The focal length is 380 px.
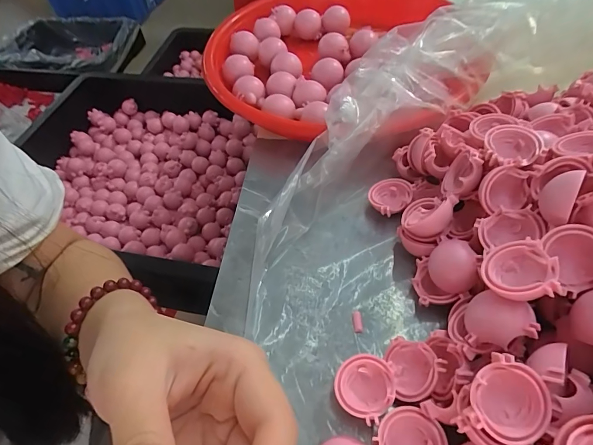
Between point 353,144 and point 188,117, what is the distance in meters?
0.517

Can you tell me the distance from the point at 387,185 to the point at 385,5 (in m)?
0.283

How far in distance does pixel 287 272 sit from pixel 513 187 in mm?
141

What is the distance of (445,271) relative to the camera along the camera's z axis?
0.212 m

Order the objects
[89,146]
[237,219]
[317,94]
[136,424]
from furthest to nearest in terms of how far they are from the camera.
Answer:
[89,146]
[317,94]
[237,219]
[136,424]

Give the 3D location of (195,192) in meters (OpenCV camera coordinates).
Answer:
(-0.166, -0.049, 0.632)

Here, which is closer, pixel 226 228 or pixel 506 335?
pixel 506 335

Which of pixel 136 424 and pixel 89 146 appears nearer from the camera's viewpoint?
pixel 136 424

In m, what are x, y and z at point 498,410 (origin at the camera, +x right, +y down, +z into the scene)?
(0.081, 0.075, 0.154)

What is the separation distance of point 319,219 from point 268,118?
93mm

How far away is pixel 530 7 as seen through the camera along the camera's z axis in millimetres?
290

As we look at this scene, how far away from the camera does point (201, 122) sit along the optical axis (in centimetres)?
69.0

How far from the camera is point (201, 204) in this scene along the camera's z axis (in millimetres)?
596

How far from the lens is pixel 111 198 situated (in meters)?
0.627

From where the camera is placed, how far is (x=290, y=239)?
0.258 m

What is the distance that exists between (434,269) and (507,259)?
0.146 feet

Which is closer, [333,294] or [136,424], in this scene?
[136,424]

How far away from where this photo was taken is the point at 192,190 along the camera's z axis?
63.1cm

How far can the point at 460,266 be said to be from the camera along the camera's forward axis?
0.206m

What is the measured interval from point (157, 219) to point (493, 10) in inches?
19.29

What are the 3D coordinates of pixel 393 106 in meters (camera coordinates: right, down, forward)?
(0.064, -0.076, 0.252)

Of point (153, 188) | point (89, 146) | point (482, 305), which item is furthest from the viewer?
point (89, 146)

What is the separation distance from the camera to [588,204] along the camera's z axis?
17.8cm
